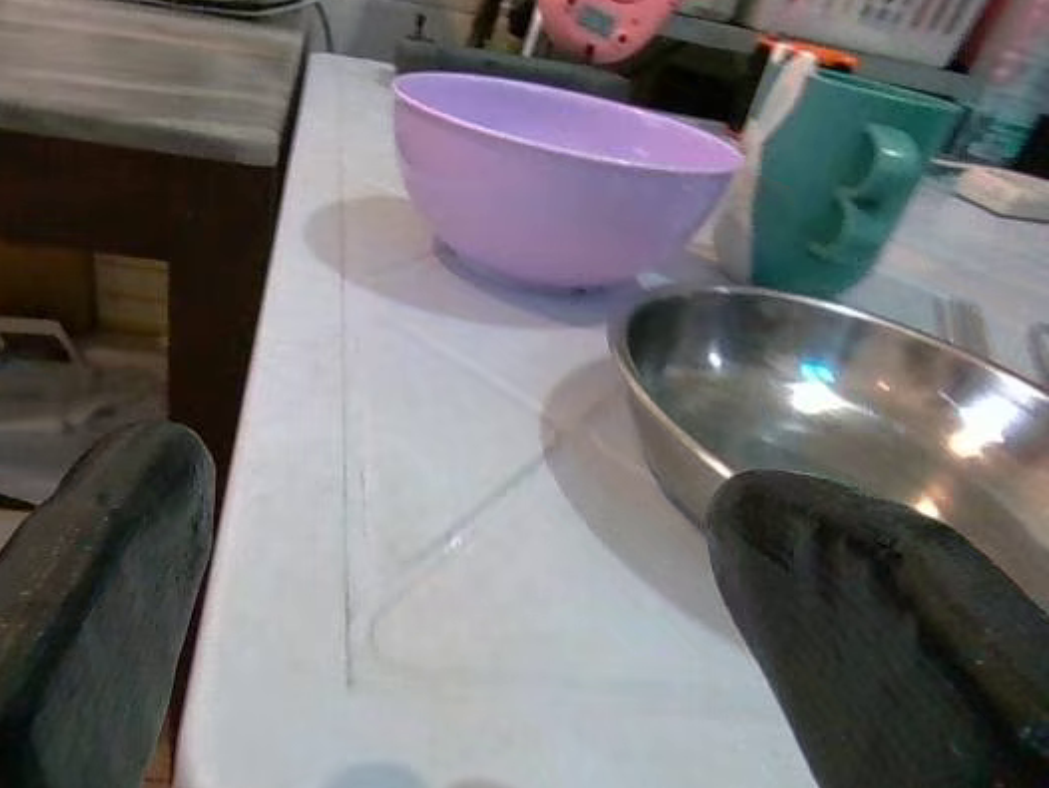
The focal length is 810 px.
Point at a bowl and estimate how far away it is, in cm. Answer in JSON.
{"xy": [555, 172], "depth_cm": 27.0}
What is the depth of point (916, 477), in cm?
24.8
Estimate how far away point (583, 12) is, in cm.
70.5
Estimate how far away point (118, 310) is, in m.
1.04
